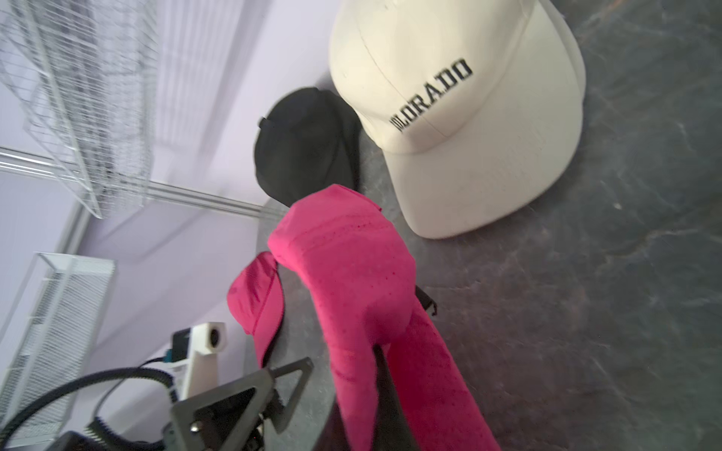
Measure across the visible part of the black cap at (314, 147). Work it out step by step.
True span ≈ 14.9 cm
Edge pixels: (255, 145), (358, 149)
Span in pixels = sqrt((358 - 255)^2 + (149 - 145)^2) = 103 px
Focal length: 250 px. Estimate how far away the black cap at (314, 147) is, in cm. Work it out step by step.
Distance = focal length * true span / span in pixels = 250 * 14.9 / 103 = 36.2 cm
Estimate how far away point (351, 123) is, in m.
0.374
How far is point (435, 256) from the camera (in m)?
0.242
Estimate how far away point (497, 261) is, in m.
0.196
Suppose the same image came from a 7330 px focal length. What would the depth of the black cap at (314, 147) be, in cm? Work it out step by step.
Distance = focal length * true span / span in pixels = 7330 * 14.9 / 103 = 1060.4 cm
